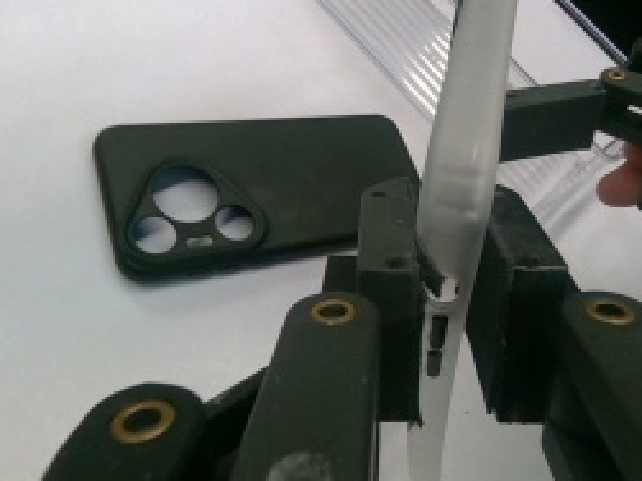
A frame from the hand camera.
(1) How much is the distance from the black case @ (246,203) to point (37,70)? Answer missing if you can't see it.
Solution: approx. 4.7 in
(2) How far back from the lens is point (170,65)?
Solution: approx. 11.9 in
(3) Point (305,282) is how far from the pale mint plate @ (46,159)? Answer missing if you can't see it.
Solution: missing
